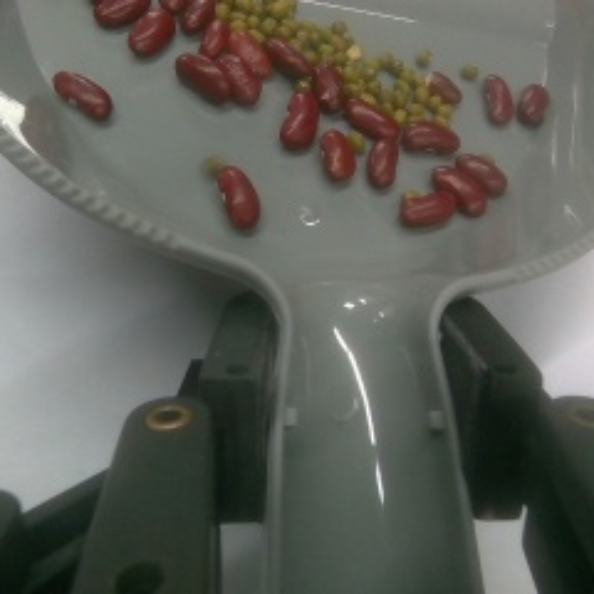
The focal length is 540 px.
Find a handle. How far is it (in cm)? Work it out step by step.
Pixel: (367, 501)
Edges: (273, 438), (454, 438)
Size in pixels = 454 - 273 = 181 px
Actual size ~ 2.6 cm
Distance = focal length * actual size / size in pixels = 540 * 2.6 / 181 = 7.8 cm
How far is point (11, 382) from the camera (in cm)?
11.7
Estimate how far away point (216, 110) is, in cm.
15.4
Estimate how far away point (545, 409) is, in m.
0.070
